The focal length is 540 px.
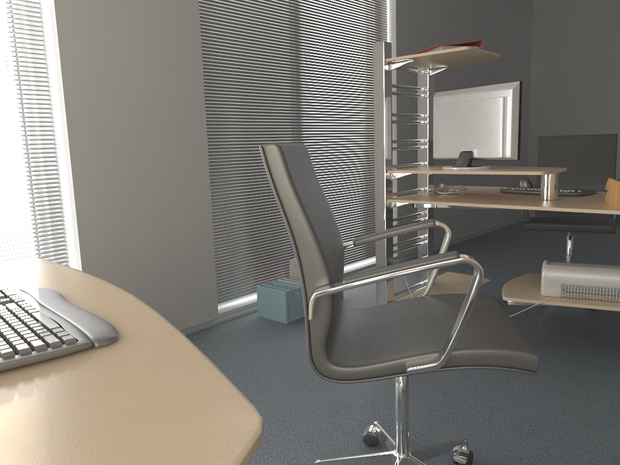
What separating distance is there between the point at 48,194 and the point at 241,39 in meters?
1.48

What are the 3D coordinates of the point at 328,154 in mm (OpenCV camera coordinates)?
(138, -585, 4006)

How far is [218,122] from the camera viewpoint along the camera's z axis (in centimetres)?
321

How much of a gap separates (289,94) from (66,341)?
3032 millimetres

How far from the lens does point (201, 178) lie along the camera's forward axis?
10.1 ft

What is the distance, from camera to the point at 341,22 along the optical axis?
13.1ft

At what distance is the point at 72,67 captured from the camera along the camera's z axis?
2466 millimetres

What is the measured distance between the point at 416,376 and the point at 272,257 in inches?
59.6

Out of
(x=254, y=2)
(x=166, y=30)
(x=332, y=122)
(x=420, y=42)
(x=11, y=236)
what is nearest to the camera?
(x=11, y=236)

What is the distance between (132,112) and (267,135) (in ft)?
3.33

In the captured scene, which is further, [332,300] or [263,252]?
[263,252]

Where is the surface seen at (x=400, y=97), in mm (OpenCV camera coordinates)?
(765, -1139, 4539)

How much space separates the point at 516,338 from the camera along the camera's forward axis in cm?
135

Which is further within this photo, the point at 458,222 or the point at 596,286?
the point at 458,222

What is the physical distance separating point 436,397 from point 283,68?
7.70ft

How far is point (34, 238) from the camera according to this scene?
102 inches

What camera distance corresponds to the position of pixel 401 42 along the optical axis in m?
4.49

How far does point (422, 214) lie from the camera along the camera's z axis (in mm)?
3324

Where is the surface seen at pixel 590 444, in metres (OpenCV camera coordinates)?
(0.96, 0.72, 1.83)

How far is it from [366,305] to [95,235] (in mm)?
1719

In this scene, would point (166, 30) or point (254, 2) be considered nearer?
point (166, 30)

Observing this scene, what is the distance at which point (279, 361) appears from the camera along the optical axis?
103 inches

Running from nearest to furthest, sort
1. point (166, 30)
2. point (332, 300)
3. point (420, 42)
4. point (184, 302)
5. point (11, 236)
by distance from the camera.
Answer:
1. point (332, 300)
2. point (11, 236)
3. point (166, 30)
4. point (184, 302)
5. point (420, 42)
